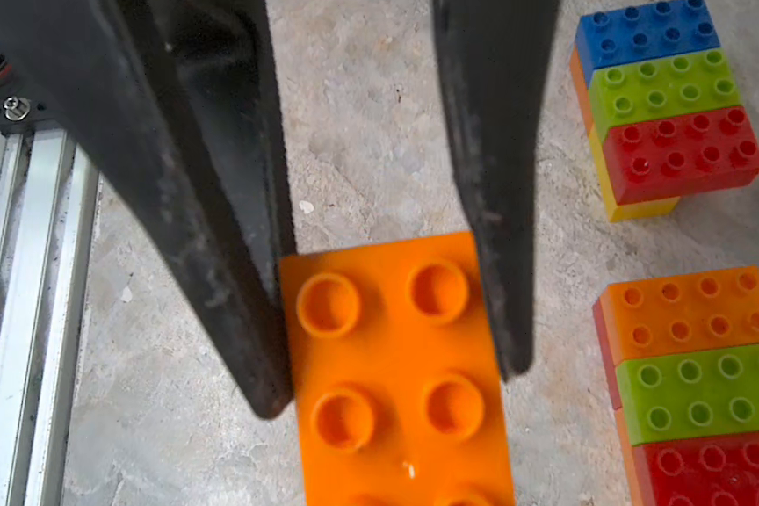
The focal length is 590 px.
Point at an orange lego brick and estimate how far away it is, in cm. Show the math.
Location: (388, 332)
Edges: (298, 422), (499, 397)
Apparent span = √((499 − 298)² + (422 − 397)²) = 203 px
Real span ≈ 3.2 cm
Depth = focal length × real span ÷ apparent span = 590 × 3.2 ÷ 203 = 9.3 cm
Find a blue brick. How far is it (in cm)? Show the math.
Location: (640, 32)
Edges: (578, 53), (709, 15)
Apparent span = √((709 − 578)² + (53 − 15)²) = 136 px
Real span ≈ 6.8 cm
Depth = focal length × real span ÷ apparent span = 590 × 6.8 ÷ 136 = 29.5 cm
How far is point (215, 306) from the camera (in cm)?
8.3
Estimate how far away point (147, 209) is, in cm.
7.8
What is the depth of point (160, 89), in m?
0.074
